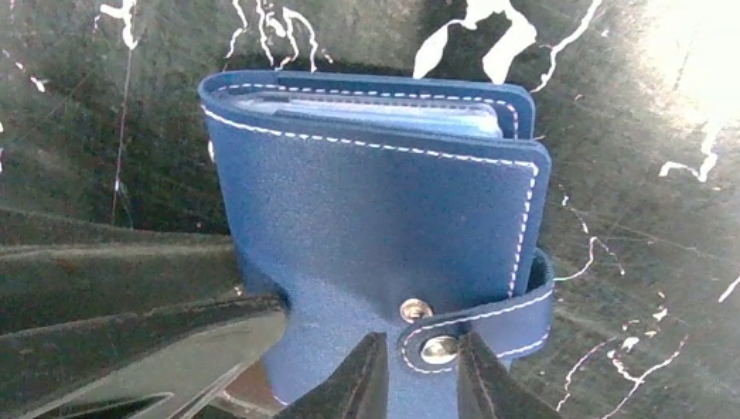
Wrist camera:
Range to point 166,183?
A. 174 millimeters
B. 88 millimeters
A
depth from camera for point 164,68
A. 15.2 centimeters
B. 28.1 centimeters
A
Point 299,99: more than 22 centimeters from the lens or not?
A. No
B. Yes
A
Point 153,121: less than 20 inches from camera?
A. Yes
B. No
A
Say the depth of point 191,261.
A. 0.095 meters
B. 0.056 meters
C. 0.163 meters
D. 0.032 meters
C
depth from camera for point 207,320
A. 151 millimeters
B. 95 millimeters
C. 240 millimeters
A
